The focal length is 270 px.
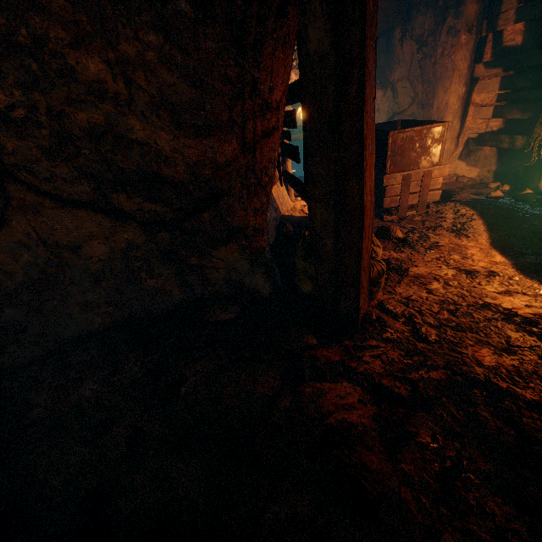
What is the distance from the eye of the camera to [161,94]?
214 cm

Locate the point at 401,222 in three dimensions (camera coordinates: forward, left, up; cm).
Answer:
(499, -241, 90)

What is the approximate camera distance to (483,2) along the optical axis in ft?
17.4

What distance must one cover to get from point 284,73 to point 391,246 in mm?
2773

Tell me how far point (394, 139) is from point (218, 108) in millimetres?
3446

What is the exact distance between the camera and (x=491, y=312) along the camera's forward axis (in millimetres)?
2727

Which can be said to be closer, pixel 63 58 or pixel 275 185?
pixel 63 58

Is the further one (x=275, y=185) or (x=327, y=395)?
(x=275, y=185)

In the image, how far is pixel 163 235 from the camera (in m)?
3.10

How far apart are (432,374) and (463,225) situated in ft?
10.6

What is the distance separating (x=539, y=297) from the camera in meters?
2.85

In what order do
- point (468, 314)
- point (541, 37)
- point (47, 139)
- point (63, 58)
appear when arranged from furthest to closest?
1. point (541, 37)
2. point (468, 314)
3. point (47, 139)
4. point (63, 58)

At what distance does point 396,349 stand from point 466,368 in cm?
53

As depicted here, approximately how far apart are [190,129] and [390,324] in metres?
2.62

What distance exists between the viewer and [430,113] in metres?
7.85

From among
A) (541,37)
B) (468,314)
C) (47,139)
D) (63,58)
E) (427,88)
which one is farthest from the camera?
(427,88)

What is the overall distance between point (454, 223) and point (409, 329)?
2839 millimetres

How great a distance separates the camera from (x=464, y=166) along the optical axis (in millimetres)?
6414

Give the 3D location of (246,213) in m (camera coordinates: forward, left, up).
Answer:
(2.97, 0.27, 0.63)

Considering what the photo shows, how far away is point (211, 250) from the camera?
3314 mm

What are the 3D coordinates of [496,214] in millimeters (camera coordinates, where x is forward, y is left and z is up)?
(4473, -3725, 929)

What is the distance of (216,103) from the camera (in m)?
2.31

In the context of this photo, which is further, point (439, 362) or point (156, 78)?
point (439, 362)
